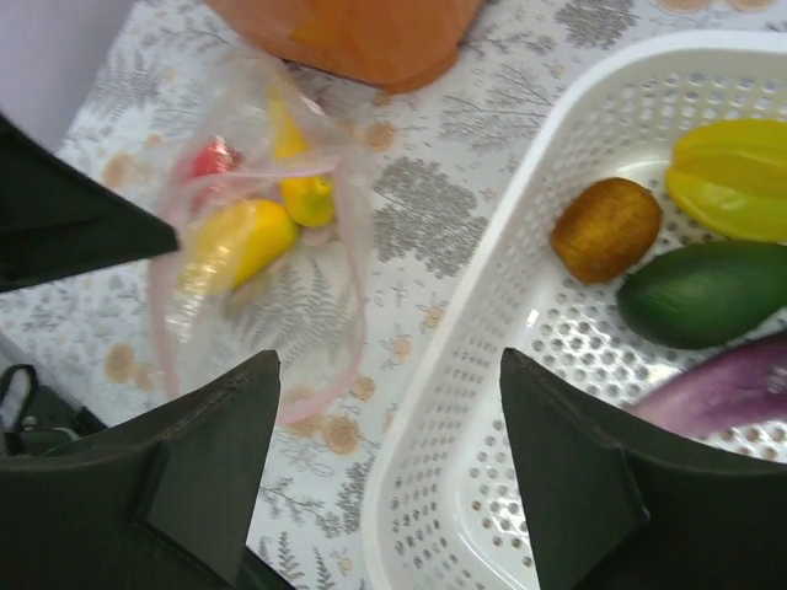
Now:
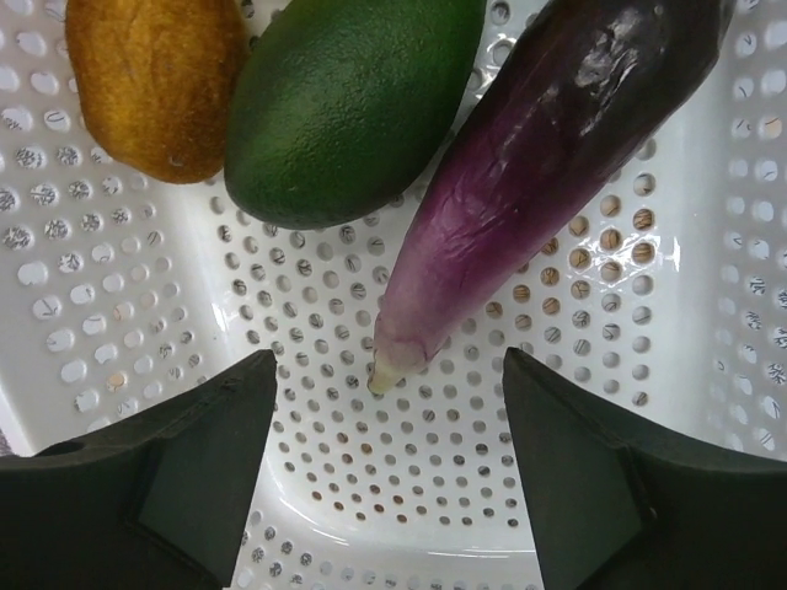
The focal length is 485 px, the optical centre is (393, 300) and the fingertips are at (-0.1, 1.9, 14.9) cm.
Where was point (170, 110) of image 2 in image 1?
[616, 245]
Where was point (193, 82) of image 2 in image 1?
[633, 242]
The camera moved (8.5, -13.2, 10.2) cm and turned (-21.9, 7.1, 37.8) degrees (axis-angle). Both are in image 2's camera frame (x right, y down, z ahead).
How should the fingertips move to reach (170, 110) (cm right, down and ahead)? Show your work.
Same point in image 1: (616, 245)
Lens distortion: small
With the camera's turn undone = (616, 245) rotated by (21.9, -7.1, -37.8) degrees = (429, -73)
Disparity in x = 429 − 170 = 259 px
Pixels from centre = 429 − 393 = 36 px
Depth = (focal length × move right − pixels from centre × move ahead) / disparity = (485 × 8.5 − 36 × 10.2) / 259 = (4122.5 − 367.2) / 259 = 3755.3 / 259 = 14.5 cm
Right of the camera ≈ -6.8 cm
Down from the camera ≈ -5.8 cm
Offset = (right, down, depth) − fingertips = (-6.8, -5.8, 14.5) − (-0.1, 1.9, 14.9) = (-6.7, -7.7, -0.4) cm
If I closed now, would that point be between the fingertips? no
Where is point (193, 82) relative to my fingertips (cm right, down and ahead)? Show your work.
Same point in image 1: (633, 242)
Lens distortion: small
With the camera's turn undone = (633, 242) rotated by (21.9, -7.1, -37.8) degrees = (442, -88)
Disparity in x = 442 − 193 = 249 px
Pixels from centre = 442 − 393 = 49 px
Depth = (focal length × move right − pixels from centre × move ahead) / disparity = (485 × 8.5 − 49 × 10.2) / 249 = (4122.5 − 499.8) / 249 = 3622.7 / 249 = 14.5 cm
Right of the camera = (x − centre x) × depth / focal length = (193 − 393) × 14.5 / 485 = -6.0 cm
Down from the camera = (y − centre y) × depth / focal length = (82 − 300) × 14.5 / 485 = -6.5 cm
Offset = (right, down, depth) − fingertips = (-6.0, -6.5, 14.5) − (-0.1, 1.9, 14.9) = (-5.9, -8.4, -0.4) cm
If I closed now, would that point be between the fingertips? no
